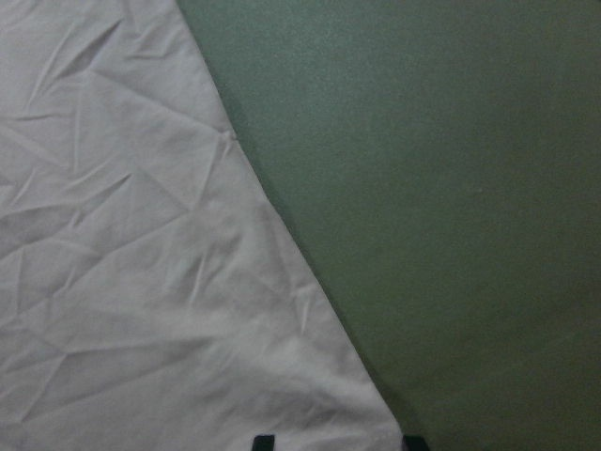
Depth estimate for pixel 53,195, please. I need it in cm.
Somewhere near 19 cm.
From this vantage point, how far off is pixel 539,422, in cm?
It's 15 cm away.
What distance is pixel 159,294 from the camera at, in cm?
I'd say 18 cm.
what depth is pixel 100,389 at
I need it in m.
It's about 0.17 m away.
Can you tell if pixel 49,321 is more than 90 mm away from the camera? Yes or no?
Yes
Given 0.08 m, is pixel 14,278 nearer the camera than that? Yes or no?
No
